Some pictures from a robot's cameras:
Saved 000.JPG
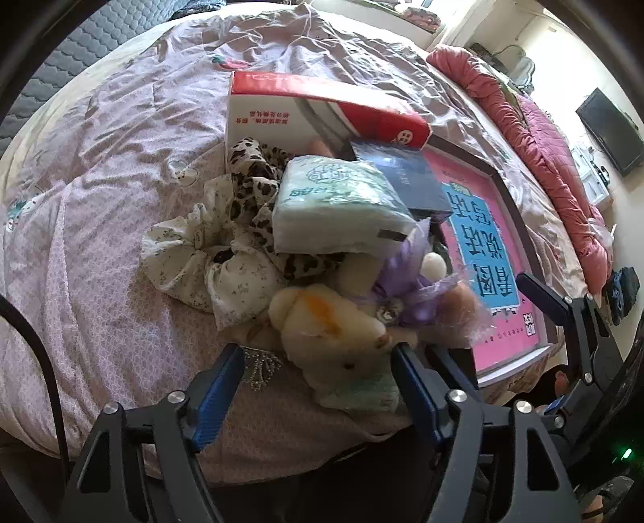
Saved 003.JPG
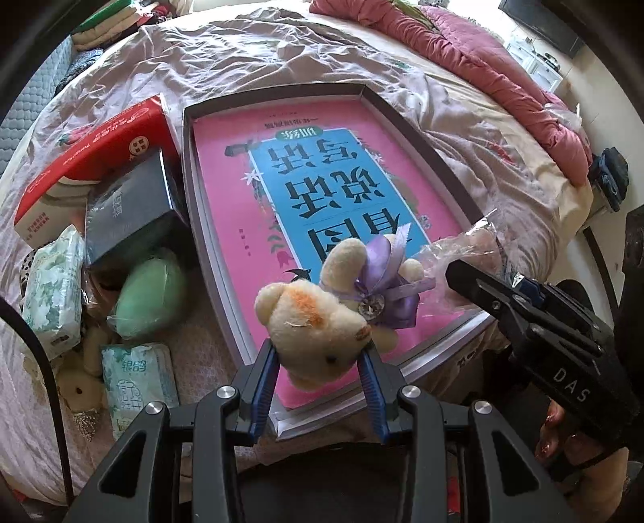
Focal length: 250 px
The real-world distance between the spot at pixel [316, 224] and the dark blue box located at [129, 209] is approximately 5.4 in.
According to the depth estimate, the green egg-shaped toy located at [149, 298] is 4.7 in from the camera.
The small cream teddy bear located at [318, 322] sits 4.2 in from the camera.
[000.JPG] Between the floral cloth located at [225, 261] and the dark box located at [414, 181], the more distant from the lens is the dark box.
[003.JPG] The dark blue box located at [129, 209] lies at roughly 4.6 in from the camera.
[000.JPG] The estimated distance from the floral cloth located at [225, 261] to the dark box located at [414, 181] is 5.8 in.
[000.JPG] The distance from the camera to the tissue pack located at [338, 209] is 3.5 in.
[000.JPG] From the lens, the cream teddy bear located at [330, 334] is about 4.0 in away.
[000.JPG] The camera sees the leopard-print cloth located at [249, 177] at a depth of 4.6 in.
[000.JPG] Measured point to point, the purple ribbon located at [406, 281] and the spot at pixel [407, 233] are 1.0 in apart.
